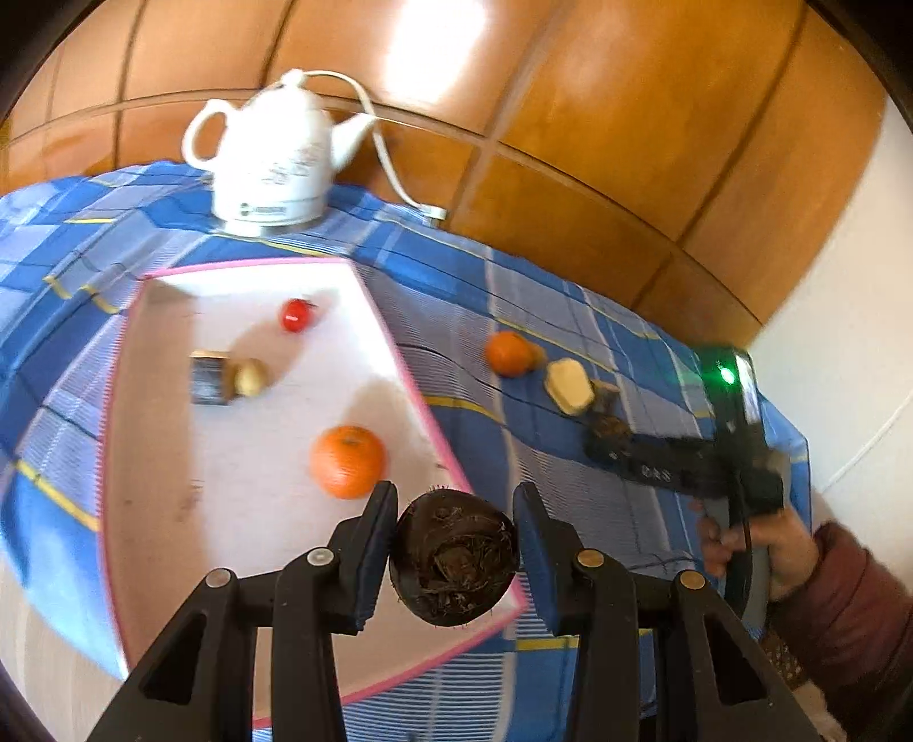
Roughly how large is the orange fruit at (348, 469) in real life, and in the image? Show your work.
True size: about 3.6 cm
Edges: (348, 425), (348, 498)
Size in the image = 498 - 425 = 73 px
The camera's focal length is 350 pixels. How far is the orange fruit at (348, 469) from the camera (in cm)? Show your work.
Distance = focal length * true size / size in the image = 350 * 3.6 / 73 = 17.3 cm
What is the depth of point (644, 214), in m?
0.473
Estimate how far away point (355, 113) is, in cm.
37.8
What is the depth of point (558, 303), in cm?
46.8
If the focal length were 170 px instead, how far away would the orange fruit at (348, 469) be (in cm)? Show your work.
Distance = focal length * true size / size in the image = 170 * 3.6 / 73 = 8.4 cm
